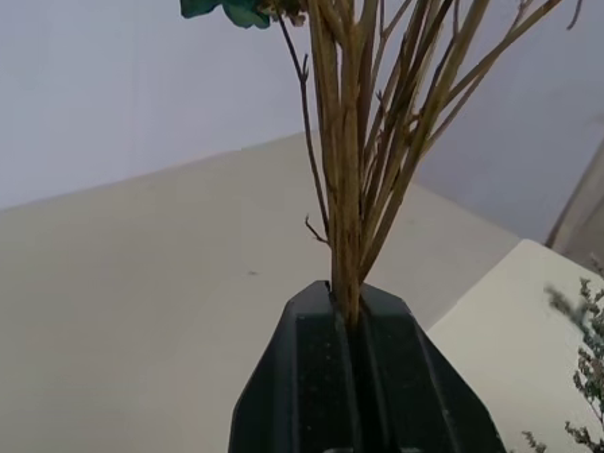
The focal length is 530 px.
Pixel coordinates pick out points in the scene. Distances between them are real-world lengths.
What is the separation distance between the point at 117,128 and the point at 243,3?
0.556 meters

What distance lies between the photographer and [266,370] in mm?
72

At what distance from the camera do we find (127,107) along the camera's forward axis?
62.7cm

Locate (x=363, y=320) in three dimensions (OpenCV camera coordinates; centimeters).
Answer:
(0.9, 1.4, 7.9)

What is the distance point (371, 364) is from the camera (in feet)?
0.232

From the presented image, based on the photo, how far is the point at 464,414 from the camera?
0.217 ft

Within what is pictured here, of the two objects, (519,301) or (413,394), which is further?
(519,301)

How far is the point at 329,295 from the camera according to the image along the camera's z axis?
8.6cm

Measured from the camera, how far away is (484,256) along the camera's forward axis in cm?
71.0

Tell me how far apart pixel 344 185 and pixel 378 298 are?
0.019 meters

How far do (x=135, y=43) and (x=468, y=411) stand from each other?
0.613 meters

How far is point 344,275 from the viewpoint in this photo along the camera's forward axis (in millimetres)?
85

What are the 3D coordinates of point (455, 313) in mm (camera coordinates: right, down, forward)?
(167, 95, 579)

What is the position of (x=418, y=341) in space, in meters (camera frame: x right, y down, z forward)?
(0.016, 0.016, 0.075)

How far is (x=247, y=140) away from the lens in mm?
824

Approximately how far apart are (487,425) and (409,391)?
0.034 ft

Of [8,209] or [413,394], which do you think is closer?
[413,394]

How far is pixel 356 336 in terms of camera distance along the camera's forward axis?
0.263ft

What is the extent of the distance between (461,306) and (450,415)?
21.79 inches

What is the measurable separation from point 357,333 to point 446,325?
50.6cm
